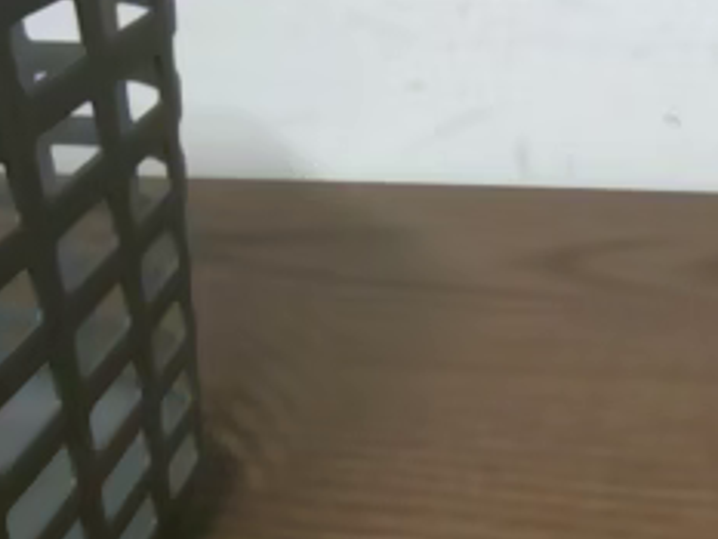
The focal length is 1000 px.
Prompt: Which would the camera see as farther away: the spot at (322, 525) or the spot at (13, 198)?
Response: the spot at (322, 525)

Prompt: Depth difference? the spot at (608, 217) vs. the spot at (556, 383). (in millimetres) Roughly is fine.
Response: 141 millimeters

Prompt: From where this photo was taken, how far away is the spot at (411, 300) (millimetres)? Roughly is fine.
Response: 497 millimeters

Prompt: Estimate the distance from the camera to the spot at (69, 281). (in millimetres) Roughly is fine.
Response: 238 millimeters

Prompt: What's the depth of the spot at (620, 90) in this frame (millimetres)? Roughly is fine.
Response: 571 millimeters

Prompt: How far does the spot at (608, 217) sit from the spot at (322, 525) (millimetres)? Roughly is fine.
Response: 284 millimeters

